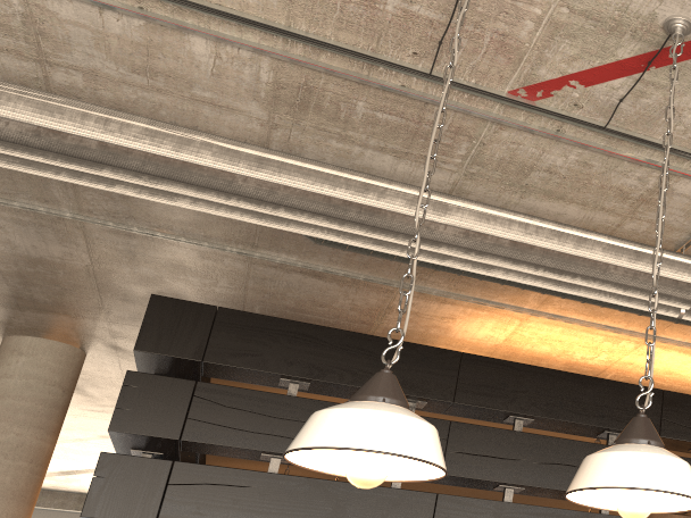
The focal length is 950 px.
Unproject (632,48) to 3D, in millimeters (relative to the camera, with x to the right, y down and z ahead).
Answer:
(904, -720, 3121)

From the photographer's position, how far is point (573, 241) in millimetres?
3757

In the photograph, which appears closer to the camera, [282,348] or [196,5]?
[196,5]

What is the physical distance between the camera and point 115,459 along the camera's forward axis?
505 cm

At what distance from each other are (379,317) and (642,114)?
9.89 feet

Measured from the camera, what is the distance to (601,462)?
2318 millimetres

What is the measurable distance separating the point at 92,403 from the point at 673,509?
773 centimetres

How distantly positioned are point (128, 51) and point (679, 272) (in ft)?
7.12

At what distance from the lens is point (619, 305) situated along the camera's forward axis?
4261 millimetres

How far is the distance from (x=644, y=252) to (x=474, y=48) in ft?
3.59

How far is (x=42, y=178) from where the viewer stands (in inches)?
204

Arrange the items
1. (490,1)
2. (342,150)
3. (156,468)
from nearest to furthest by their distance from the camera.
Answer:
(490,1), (342,150), (156,468)

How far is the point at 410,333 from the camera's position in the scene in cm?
640

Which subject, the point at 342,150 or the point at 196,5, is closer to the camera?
the point at 196,5

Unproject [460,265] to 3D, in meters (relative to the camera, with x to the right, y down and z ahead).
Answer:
(0.46, 0.03, 4.20)

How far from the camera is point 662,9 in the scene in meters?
2.90

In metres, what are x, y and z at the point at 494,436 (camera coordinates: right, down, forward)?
(0.76, 0.97, 5.25)

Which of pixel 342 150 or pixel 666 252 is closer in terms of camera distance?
pixel 666 252

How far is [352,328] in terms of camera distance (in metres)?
6.50

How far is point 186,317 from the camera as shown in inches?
209

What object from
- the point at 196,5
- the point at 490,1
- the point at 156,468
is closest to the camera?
the point at 490,1

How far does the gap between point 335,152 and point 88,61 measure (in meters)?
0.90

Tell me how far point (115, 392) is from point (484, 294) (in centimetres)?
444
